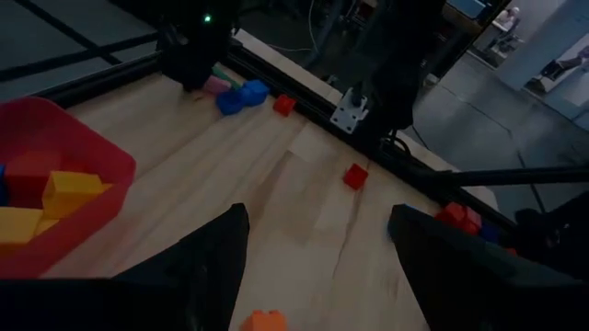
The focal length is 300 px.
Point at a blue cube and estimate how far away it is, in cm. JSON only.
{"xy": [254, 91], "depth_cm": 51.5}
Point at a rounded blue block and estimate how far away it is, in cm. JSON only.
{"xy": [230, 101], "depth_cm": 48.3}
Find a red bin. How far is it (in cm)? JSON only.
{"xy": [40, 128], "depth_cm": 28.7}
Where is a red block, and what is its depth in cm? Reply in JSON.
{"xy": [356, 175], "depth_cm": 49.5}
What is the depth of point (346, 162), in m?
0.545
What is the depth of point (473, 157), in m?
2.853
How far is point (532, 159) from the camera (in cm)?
322.3
